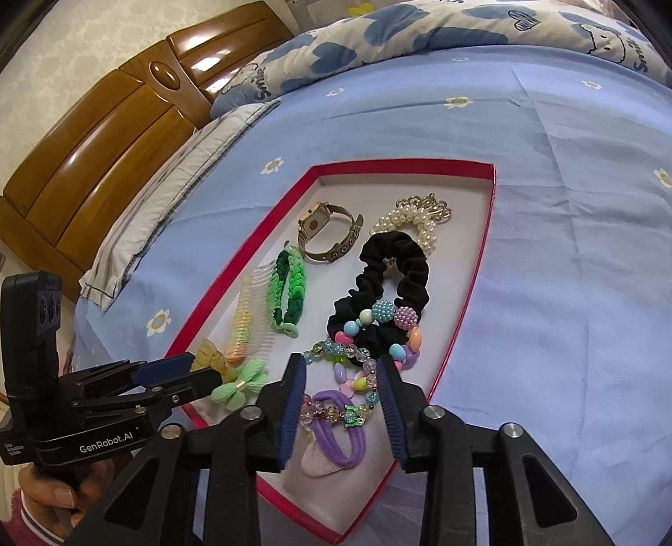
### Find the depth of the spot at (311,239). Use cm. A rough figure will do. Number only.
27

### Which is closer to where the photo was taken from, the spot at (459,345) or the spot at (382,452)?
spot at (382,452)

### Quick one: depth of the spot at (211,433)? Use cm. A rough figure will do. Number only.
7

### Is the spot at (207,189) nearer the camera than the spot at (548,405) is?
Nope.

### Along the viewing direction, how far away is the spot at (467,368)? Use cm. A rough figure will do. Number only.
14

